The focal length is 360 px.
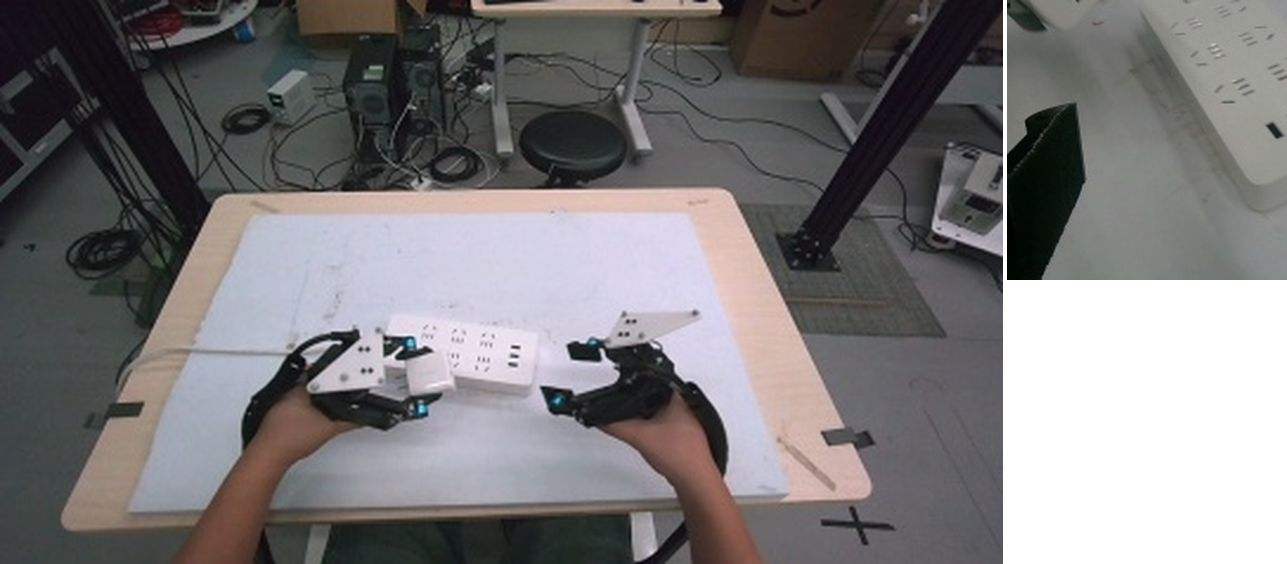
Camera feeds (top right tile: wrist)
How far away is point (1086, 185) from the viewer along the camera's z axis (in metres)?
0.25

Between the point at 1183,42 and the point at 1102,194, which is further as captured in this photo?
the point at 1183,42

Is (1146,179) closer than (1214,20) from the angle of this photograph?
Yes

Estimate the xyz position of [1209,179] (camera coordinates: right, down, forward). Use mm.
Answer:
(40, 25, 226)

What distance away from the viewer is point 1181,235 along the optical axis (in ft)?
0.68

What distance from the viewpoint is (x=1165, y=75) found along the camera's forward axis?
0.978 feet

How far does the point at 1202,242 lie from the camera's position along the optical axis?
20.2 centimetres

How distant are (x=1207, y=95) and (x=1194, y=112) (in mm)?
27

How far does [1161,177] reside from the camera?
0.778ft

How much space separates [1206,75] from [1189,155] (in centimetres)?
5.5

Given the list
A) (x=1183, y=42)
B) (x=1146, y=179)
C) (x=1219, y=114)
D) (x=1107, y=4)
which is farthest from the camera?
(x=1107, y=4)

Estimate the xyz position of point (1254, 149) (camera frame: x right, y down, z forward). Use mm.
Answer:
(60, 5, 196)

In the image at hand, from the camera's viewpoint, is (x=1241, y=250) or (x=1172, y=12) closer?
(x=1241, y=250)

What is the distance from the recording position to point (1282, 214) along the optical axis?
199mm

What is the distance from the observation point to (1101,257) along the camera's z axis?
0.700 ft

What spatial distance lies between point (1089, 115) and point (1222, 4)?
0.459ft

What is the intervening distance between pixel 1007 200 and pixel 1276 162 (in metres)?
0.15

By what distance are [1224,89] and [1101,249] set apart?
12.5 cm

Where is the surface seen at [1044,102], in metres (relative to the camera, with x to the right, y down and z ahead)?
(-0.085, -0.032, 0.317)

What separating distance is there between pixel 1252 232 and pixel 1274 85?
0.09 m

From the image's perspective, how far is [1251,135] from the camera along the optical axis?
0.20 m

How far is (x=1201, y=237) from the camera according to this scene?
0.669ft

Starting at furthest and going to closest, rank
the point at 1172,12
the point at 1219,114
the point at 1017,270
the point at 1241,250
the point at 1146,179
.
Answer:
the point at 1172,12 → the point at 1146,179 → the point at 1219,114 → the point at 1241,250 → the point at 1017,270
